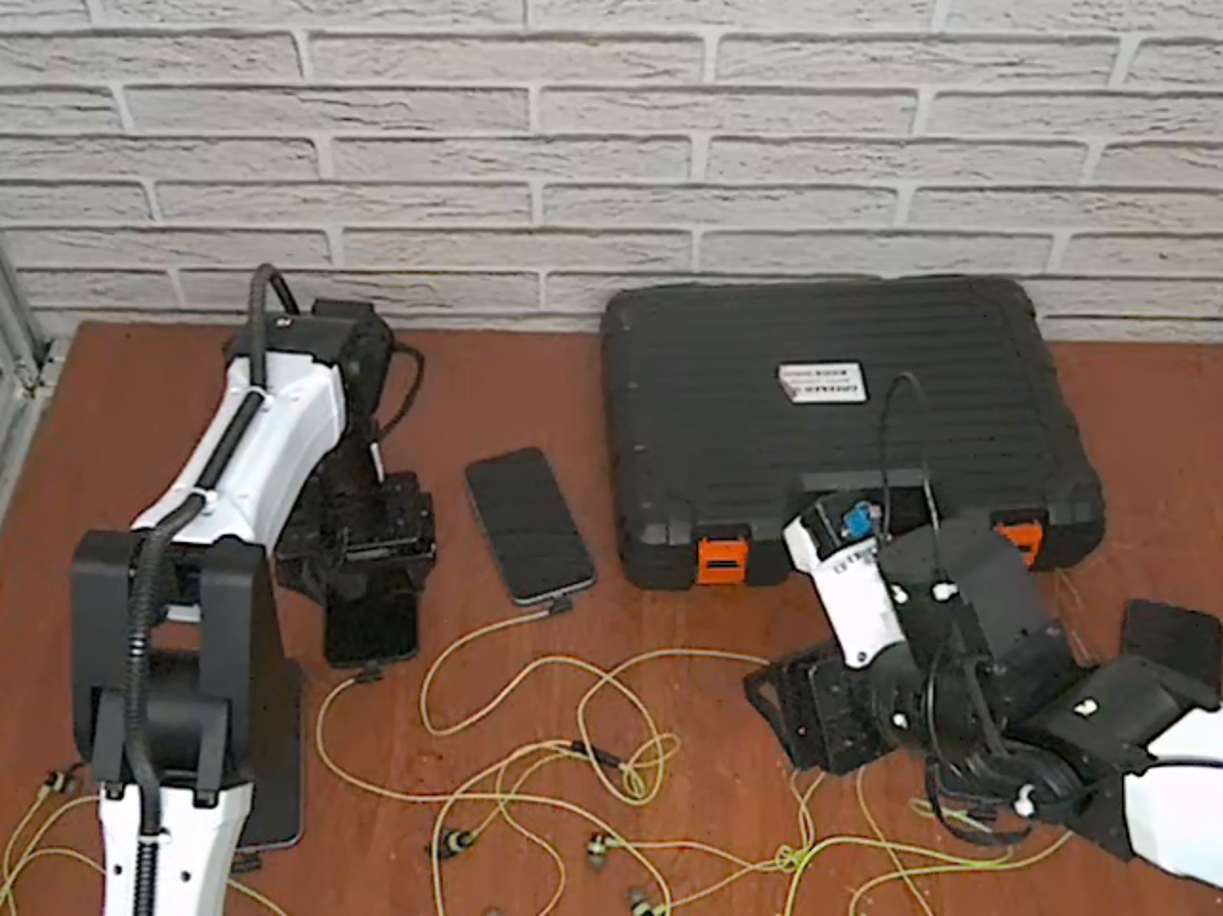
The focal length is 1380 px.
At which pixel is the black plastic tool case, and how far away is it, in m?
(949, 397), 1.110 m
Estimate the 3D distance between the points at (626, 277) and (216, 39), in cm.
38.4
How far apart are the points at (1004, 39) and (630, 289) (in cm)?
37.0
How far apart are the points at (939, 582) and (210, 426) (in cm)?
40.0
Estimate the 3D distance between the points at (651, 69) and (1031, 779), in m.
0.654
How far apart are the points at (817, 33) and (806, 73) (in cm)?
3.4
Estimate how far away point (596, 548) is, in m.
1.098
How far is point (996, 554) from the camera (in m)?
0.647
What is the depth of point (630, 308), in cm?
117.7
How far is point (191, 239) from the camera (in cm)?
118.3
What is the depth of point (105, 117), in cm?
108.6
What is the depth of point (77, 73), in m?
1.058
